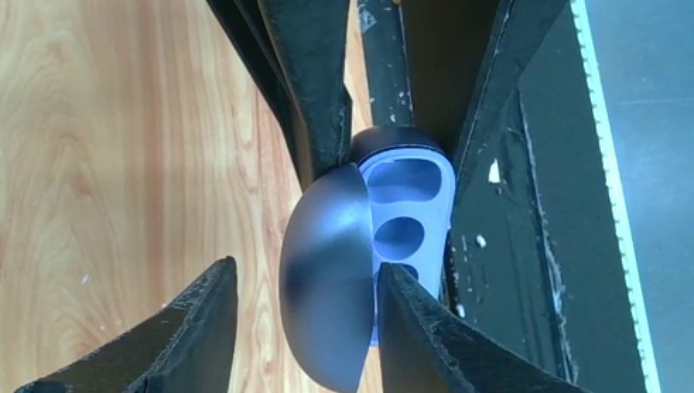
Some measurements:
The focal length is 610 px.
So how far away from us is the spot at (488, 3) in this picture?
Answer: ~12.7 cm.
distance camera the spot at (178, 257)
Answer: ~30.6 cm.
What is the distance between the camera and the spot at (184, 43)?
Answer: ~33.1 cm.
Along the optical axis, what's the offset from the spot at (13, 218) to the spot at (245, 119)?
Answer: ~4.9 cm.
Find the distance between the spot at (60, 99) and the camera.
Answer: ~30.3 cm.
